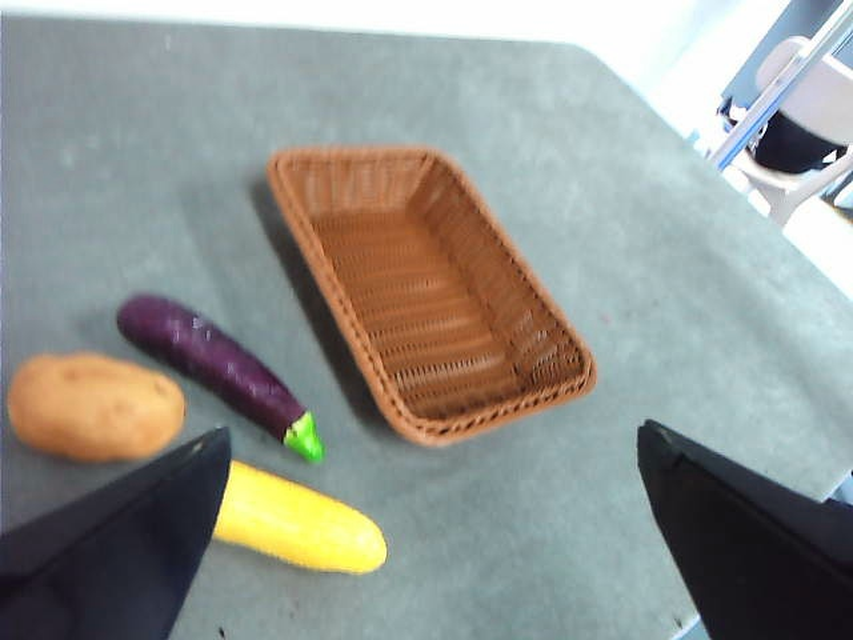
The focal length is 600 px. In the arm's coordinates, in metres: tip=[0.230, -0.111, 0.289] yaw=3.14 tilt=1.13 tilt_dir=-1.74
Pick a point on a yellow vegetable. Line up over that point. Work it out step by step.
Yellow vegetable: at (301, 524)
Spot straight below the gripper: below the image
Offset right in the image ≈ 0.000 m
Offset up in the image ≈ 0.081 m
Image right, in the arm's axes = (cos(yaw), sin(yaw)) = (cos(3.14), sin(3.14)) = (-1.000, 0.002)
Image up, in the arm's axes = (-sin(yaw), cos(yaw)) = (-0.002, -1.000)
Move = offset right × image right + offset up × image up = 0.000 × (-1.000, 0.002) + 0.081 × (-0.002, -1.000) = (0.000, -0.081) m
New position = tip + move = (0.230, -0.111) + (0.000, -0.081) = (0.230, -0.192) m
Length of the move = √(0.000² + (-0.081)²) = 0.081 m
Lined up before moving (within 0.02 m)? 0.081 ≥ 0.02, so no
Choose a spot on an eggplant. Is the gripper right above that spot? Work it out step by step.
Eggplant: at (212, 362)
Spot straight below the gripper: below the image
Offset right in the image ≈ -0.074 m
Offset up in the image ≈ 0.182 m
Image right, in the arm's axes = (cos(yaw), sin(yaw)) = (cos(3.14), sin(3.14)) = (-1.000, 0.002)
Image up, in the arm's axes = (-sin(yaw), cos(yaw)) = (-0.002, -1.000)
Move = offset right × image right + offset up × image up = -0.074 × (-1.000, 0.002) + 0.182 × (-0.002, -1.000) = (0.074, -0.182) m
New position = tip + move = (0.230, -0.111) + (0.074, -0.182) = (0.304, -0.293) m
Length of the move = √(0.074² + (-0.182)²) = 0.196 m
Lined up (within 0.02 m)? 0.196 ≥ 0.02, so no
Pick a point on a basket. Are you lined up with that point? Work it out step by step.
Basket: at (427, 287)
Spot straight below the gripper: below the image
Offset right in the image ≈ 0.084 m
Offset up in the image ≈ 0.334 m
Image right, in the arm's axes = (cos(yaw), sin(yaw)) = (cos(3.14), sin(3.14)) = (-1.000, 0.002)
Image up, in the arm's axes = (-sin(yaw), cos(yaw)) = (-0.002, -1.000)
Move = offset right × image right + offset up × image up = 0.084 × (-1.000, 0.002) + 0.334 × (-0.002, -1.000) = (-0.085, -0.334) m
New position = tip + move = (0.230, -0.111) + (-0.085, -0.334) = (0.145, -0.445) m
Length of the move = √((-0.085)² + (-0.334)²) = 0.345 m
Lined up (within 0.02 m)? 0.345 ≥ 0.02, so no
